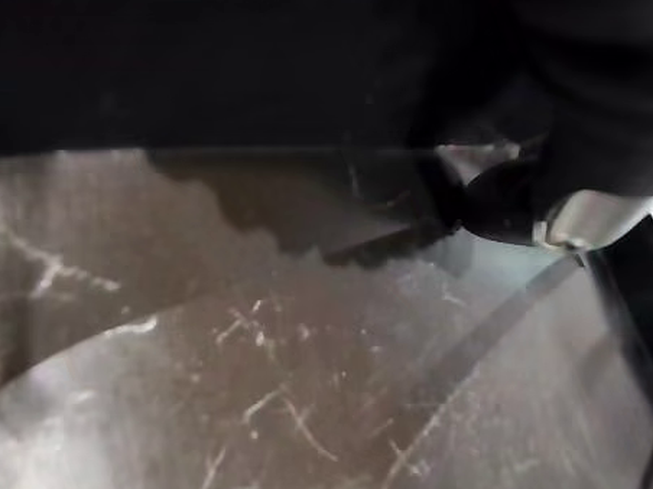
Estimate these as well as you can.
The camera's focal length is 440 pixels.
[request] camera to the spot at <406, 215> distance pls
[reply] 97 millimetres
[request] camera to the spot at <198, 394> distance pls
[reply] 62 millimetres
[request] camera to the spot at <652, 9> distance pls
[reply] 41 millimetres
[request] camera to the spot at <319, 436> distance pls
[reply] 69 millimetres
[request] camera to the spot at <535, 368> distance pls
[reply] 136 millimetres
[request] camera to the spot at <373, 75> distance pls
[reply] 74 millimetres
